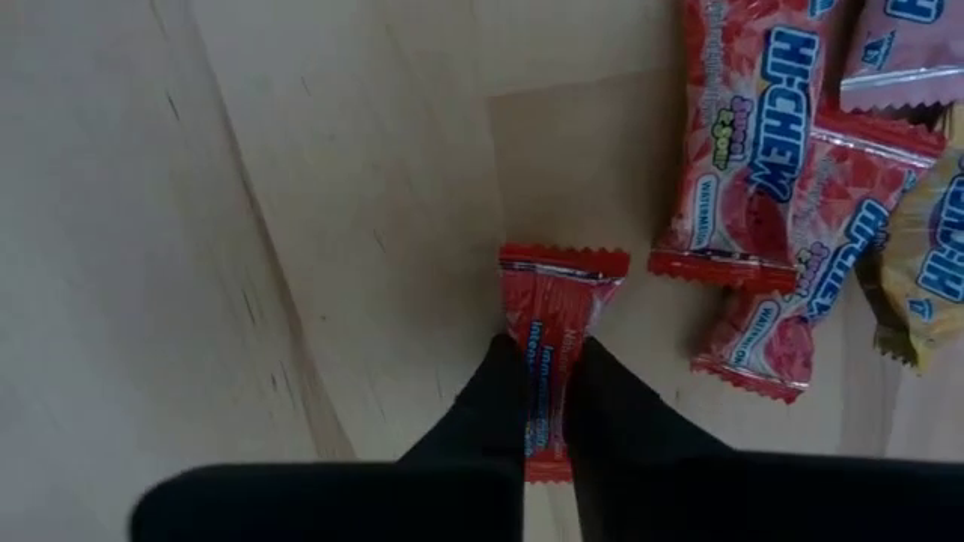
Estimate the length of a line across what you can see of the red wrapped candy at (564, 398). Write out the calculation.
Real span ≈ 4.5 cm
Edges: (564, 247), (564, 482)
Span in pixels = 482 - 247 = 235 px
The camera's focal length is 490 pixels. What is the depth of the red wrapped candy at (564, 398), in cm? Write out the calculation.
Distance = focal length · real span / span in pixels = 490 · 4.5 / 235 = 9.4 cm
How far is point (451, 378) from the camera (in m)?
0.11
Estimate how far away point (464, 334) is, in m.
0.11
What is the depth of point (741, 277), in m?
0.10
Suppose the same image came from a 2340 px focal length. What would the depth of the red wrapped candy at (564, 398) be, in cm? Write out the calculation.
Distance = focal length · real span / span in pixels = 2340 · 4.5 / 235 = 44.8 cm
